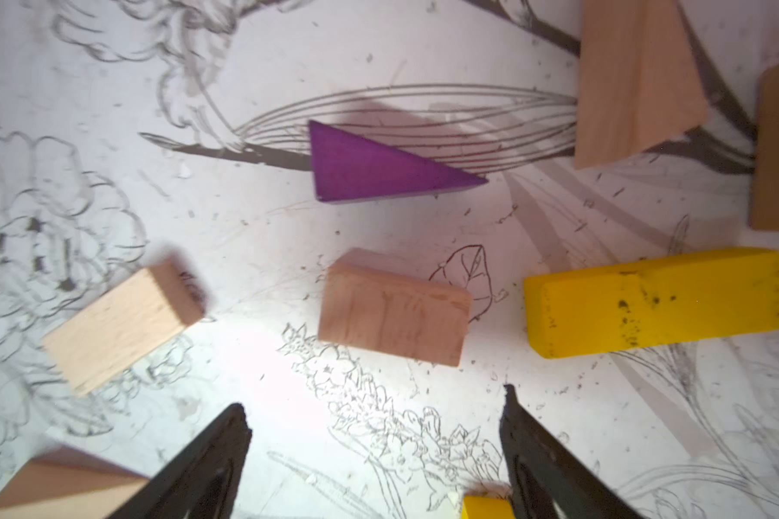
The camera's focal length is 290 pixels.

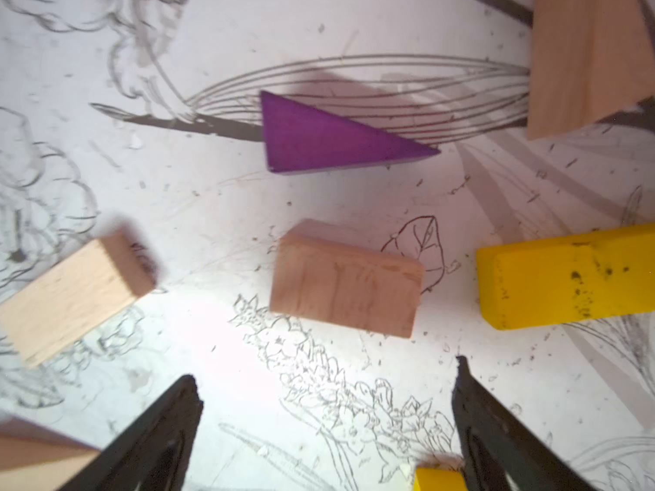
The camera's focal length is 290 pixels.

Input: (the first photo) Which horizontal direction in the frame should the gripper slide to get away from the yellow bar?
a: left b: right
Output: a
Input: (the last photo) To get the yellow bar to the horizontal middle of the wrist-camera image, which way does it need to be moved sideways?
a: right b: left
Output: b
